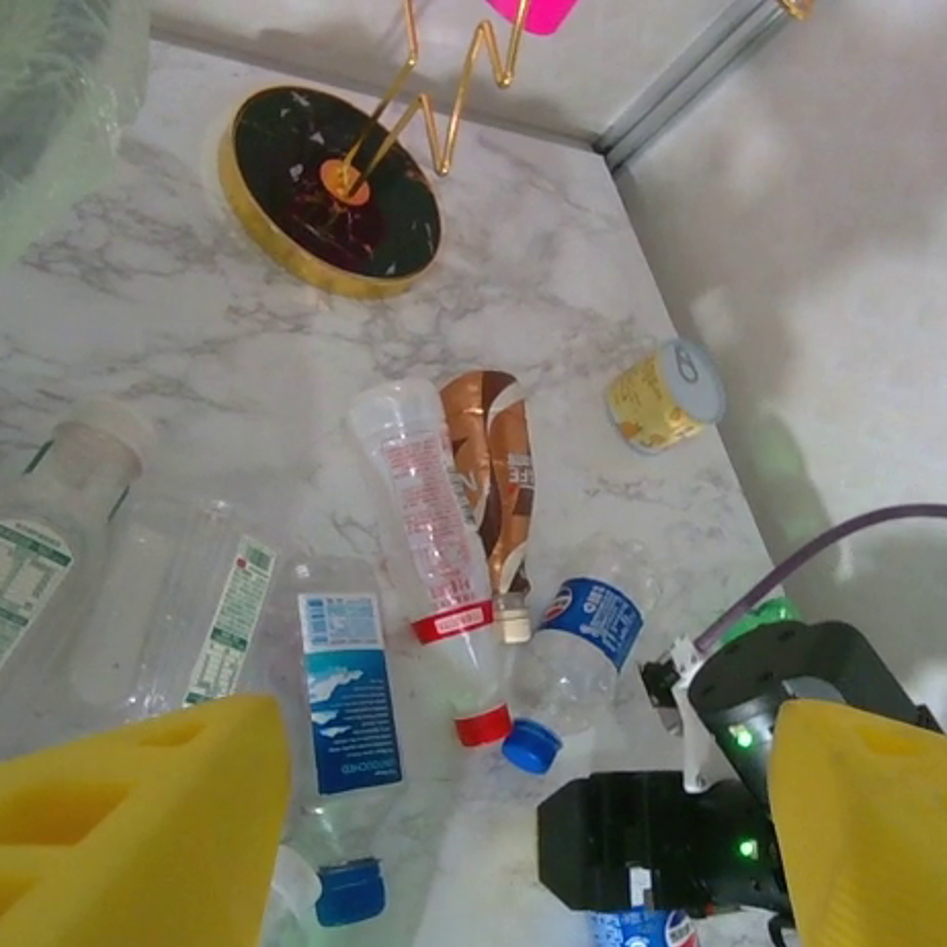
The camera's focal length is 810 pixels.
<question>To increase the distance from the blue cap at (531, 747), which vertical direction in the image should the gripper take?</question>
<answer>Up.</answer>
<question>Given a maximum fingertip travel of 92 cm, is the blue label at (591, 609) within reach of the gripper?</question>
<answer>Yes.</answer>
